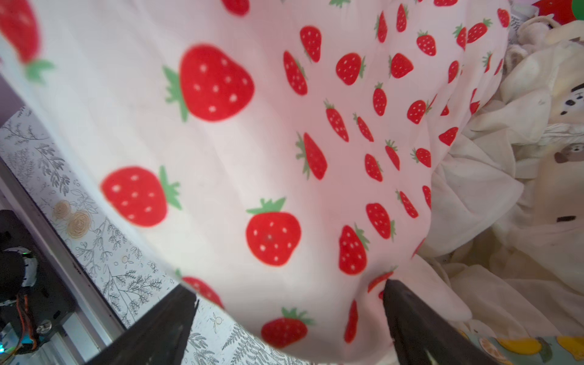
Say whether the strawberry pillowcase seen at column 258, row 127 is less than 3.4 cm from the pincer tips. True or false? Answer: False
